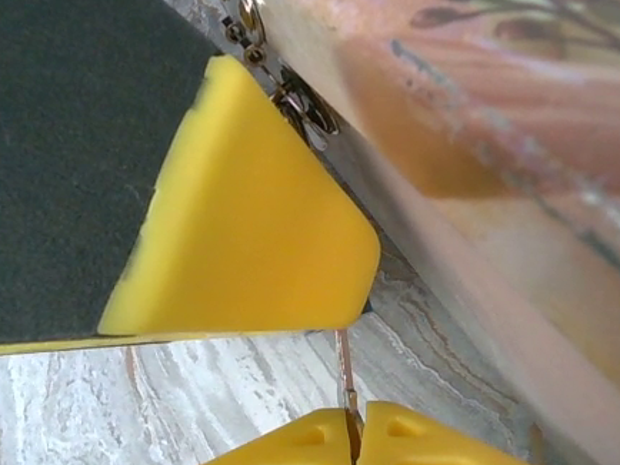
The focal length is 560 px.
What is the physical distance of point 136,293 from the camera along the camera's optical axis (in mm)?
57

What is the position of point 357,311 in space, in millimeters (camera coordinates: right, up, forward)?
(7, -12, 85)

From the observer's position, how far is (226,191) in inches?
2.47

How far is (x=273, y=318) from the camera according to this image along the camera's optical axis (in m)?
0.07

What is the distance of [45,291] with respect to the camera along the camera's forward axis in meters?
0.06

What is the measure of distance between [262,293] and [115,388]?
14.3 cm

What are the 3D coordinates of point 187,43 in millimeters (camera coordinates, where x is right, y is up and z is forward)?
(-14, 22, 64)

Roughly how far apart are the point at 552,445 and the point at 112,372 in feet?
0.46

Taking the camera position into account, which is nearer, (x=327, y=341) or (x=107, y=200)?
(x=107, y=200)

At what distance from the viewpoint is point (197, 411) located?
6.87 inches

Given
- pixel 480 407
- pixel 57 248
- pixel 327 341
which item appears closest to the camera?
pixel 57 248

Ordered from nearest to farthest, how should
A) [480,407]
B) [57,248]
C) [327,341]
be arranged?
1. [57,248]
2. [480,407]
3. [327,341]

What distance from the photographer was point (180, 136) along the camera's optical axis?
6.2 cm

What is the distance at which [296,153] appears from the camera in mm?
71

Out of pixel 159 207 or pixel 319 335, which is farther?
pixel 319 335

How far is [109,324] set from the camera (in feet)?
0.19

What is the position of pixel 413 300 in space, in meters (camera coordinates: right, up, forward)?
(0.031, -0.020, 0.163)

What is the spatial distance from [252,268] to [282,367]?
110 mm

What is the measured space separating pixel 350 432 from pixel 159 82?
0.171ft

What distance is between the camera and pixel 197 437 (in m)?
0.17

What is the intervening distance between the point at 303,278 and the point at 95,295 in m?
0.03

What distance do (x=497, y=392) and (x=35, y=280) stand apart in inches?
4.77

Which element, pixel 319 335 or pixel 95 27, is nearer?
pixel 95 27
